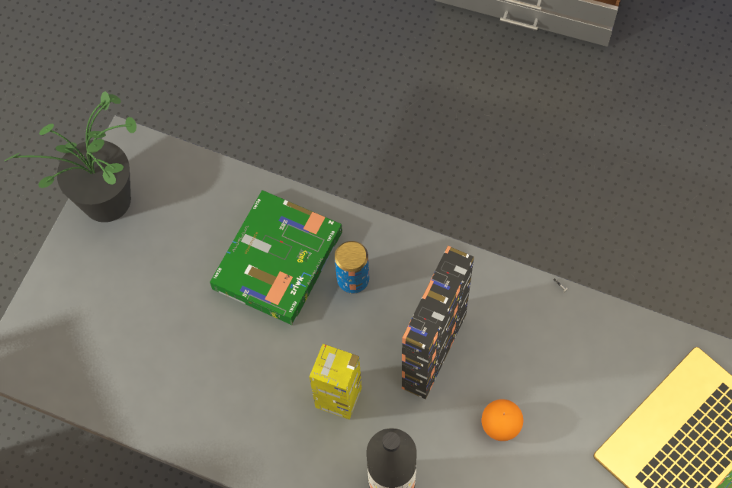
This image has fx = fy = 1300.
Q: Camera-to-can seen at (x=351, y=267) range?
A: Looks like 8 ft.
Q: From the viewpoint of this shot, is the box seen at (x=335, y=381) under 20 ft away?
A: Yes
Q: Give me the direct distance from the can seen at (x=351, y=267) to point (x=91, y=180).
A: It's about 2 ft.
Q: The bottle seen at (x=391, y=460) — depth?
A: Its depth is about 7 ft.
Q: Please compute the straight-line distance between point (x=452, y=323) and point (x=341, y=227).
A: Straight line: 1 ft.
